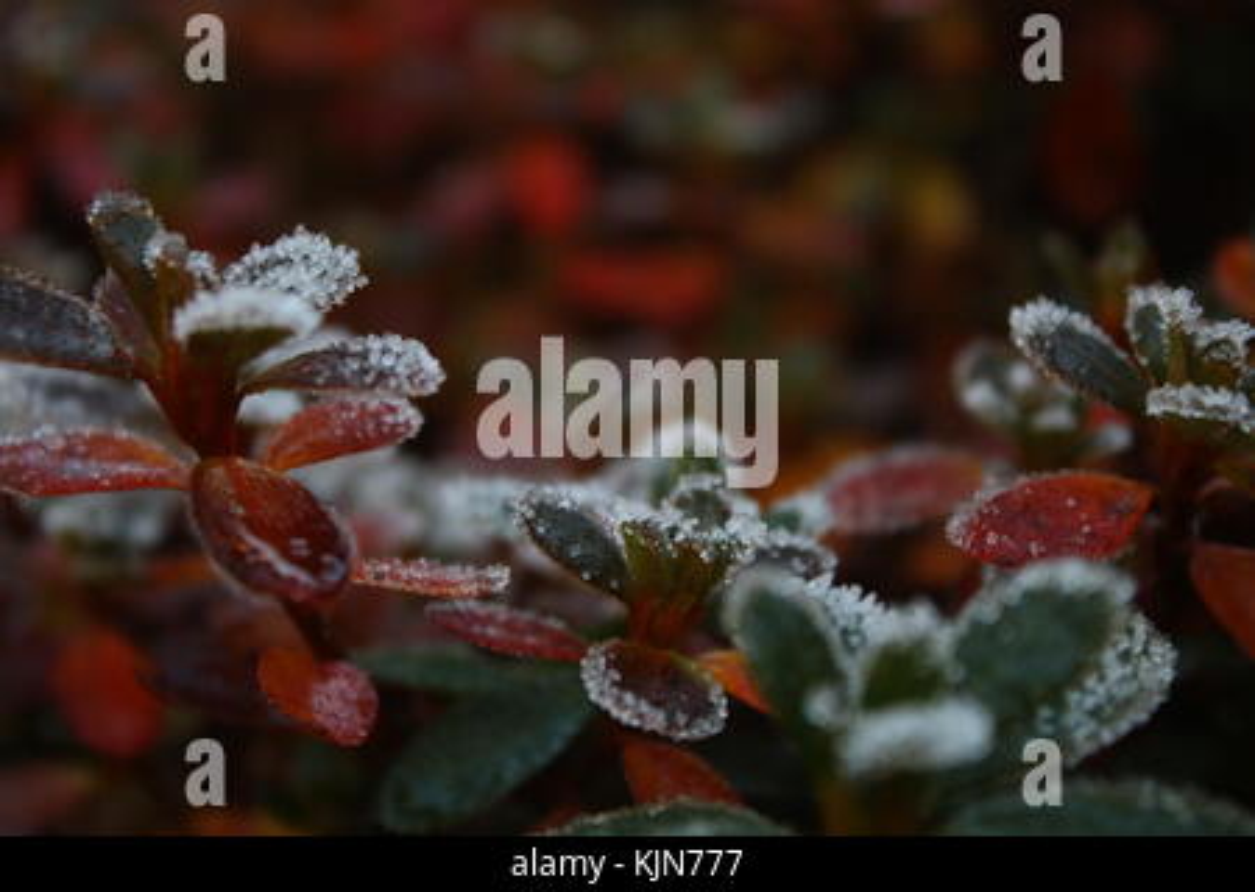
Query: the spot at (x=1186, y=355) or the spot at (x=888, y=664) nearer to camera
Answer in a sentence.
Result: Comparing the spot at (x=1186, y=355) and the spot at (x=888, y=664), the smaller distance from the camera belongs to the spot at (x=888, y=664).
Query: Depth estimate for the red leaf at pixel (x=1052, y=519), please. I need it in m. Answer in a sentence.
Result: The camera depth at the red leaf at pixel (x=1052, y=519) is 0.224 m.
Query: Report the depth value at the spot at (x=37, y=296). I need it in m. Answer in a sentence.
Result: The spot at (x=37, y=296) has a depth from the camera of 0.221 m.
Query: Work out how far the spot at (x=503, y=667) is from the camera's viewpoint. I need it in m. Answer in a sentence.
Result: The distance between the lens and the spot at (x=503, y=667) is 0.246 m.
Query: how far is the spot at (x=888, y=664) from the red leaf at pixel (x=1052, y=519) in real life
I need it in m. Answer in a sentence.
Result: The Euclidean distance from the red leaf at pixel (x=1052, y=519) to the spot at (x=888, y=664) measures 0.038 m.
